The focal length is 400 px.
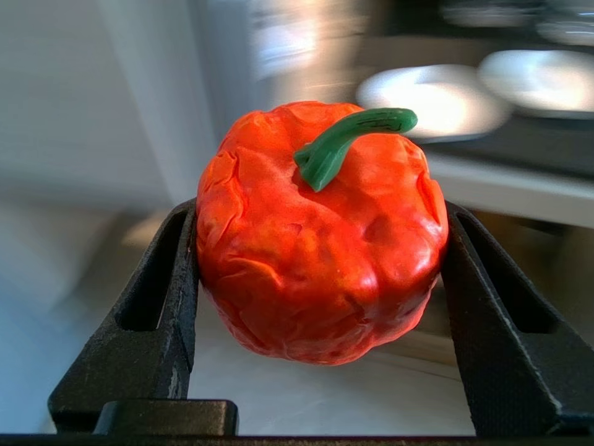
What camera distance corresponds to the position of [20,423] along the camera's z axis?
513 mm

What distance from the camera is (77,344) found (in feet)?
1.638

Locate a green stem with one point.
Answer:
[347, 140]

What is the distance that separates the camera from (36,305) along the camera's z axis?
0.425m

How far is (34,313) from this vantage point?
1.406 ft
